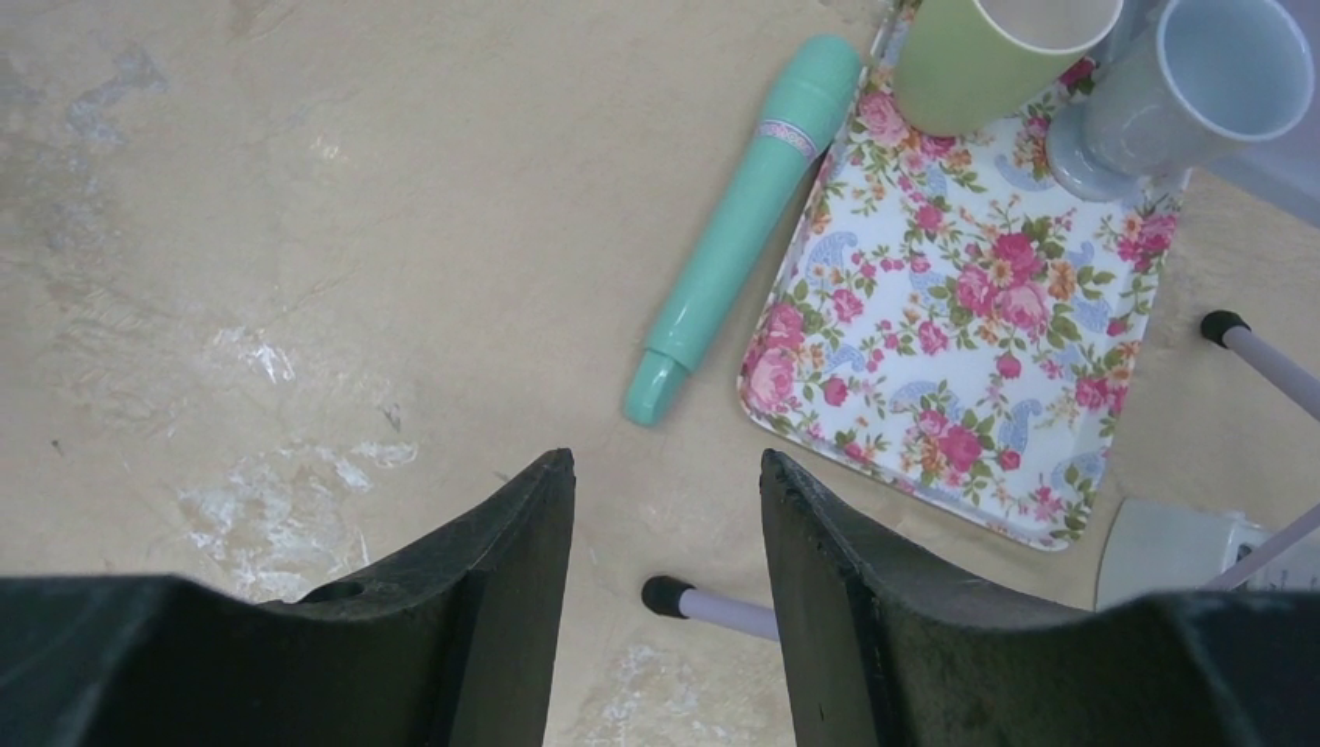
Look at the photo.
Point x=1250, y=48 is 8.5 cm above the floor.
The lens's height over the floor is 36.4 cm.
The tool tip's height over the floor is 21.4 cm.
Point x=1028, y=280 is 0.0 cm above the floor.
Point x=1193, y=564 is 5.2 cm above the floor.
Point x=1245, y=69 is 8.0 cm above the floor.
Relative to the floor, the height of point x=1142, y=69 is 8.6 cm.
